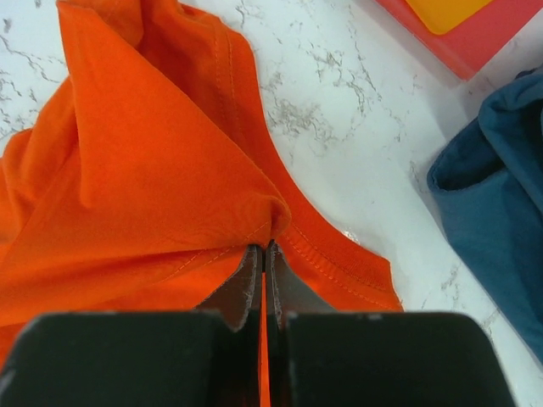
Can you estimate how far the surface at (x=343, y=170) is from the surface at (x=165, y=105)?
[a] 111 mm [b] 214 mm
a
Is the distance from the camera to the surface at (x=323, y=343) smaller than the distance from the camera to the surface at (x=89, y=58)?
[a] Yes [b] No
a
Quick one: the surface at (x=165, y=105) or the surface at (x=171, y=25), which is farther out from the camera?
[a] the surface at (x=171, y=25) [b] the surface at (x=165, y=105)
a
how much behind the surface at (x=489, y=183) is the surface at (x=343, y=170)
[a] 40 mm [b] 187 mm [c] 86 mm
a
